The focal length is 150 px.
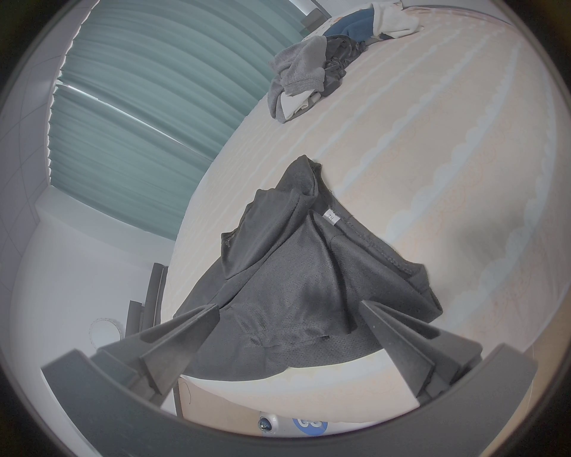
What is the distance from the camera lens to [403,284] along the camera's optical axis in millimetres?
87

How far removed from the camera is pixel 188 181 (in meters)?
1.632

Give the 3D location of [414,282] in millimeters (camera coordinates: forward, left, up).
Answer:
(85, -91, -38)

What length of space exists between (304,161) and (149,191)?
226.3 centimetres

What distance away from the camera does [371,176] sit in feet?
0.458

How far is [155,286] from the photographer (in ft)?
5.569

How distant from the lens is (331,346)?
10.3cm

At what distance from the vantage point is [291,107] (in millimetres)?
297

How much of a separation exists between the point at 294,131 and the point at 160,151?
180.3 centimetres

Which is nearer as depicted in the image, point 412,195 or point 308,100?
point 412,195

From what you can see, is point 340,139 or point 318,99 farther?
point 318,99

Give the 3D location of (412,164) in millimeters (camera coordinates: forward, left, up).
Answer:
(110, -117, 59)

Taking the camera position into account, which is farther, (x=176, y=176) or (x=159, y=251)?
(x=159, y=251)

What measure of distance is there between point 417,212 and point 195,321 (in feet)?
0.545

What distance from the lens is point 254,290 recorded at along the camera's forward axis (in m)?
0.191

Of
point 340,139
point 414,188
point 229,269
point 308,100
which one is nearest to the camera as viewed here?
point 414,188

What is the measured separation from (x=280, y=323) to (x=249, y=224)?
0.161 meters

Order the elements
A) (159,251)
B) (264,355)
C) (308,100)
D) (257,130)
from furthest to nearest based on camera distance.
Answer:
(159,251)
(257,130)
(308,100)
(264,355)

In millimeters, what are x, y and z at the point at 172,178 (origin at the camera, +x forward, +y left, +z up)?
(1542, 1351, 607)

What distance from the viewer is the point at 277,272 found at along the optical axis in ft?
0.574

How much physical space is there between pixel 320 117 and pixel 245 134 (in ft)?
1.778

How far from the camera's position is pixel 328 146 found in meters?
0.201

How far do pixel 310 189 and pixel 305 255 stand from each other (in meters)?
0.078
